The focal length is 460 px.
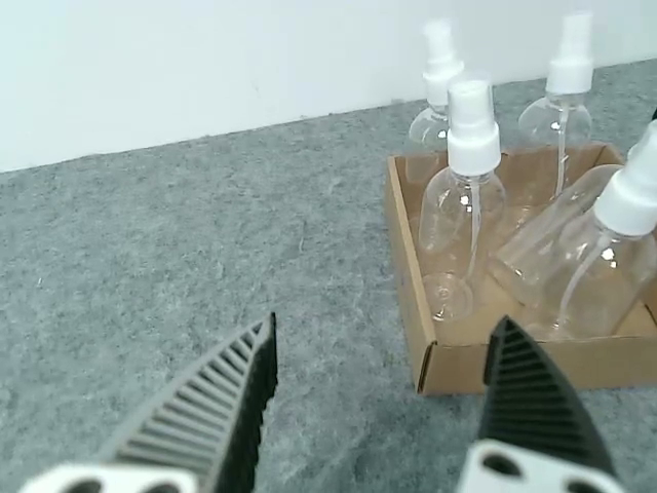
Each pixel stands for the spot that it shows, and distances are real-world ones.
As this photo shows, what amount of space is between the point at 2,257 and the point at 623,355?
48.5 cm

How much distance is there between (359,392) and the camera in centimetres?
29.4

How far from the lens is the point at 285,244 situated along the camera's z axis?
1.305ft

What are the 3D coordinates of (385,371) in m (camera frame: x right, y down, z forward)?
(0.037, 0.079, 0.303)

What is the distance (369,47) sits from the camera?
1.745 feet

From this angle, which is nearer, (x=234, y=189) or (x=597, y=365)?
(x=597, y=365)

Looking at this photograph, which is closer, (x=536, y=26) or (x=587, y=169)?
(x=587, y=169)

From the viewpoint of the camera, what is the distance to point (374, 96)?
57.1cm

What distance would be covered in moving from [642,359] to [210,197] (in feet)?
1.20

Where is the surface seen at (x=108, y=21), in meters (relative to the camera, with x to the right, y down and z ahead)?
(-0.221, -0.230, 0.466)

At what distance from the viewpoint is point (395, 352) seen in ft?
1.02

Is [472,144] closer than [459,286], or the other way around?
[472,144]

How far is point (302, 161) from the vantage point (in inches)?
19.02

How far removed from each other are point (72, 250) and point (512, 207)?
0.39 meters

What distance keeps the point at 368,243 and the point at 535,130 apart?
6.01 inches

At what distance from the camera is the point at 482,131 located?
0.767 feet

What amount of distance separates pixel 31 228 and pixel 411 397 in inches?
15.16

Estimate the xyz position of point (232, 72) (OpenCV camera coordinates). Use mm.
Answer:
(-108, -201, 524)

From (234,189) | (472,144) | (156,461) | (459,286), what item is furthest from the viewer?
(234,189)

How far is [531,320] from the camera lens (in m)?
0.32

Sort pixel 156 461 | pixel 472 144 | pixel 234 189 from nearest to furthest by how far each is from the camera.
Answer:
pixel 156 461, pixel 472 144, pixel 234 189

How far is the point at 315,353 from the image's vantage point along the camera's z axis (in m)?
0.32

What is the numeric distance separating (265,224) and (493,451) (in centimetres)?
35.5
